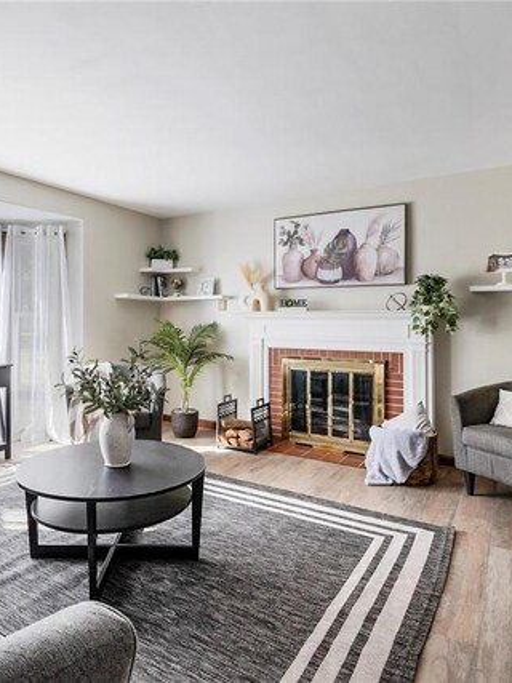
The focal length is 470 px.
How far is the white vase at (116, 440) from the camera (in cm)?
236.3
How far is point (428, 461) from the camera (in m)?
3.402
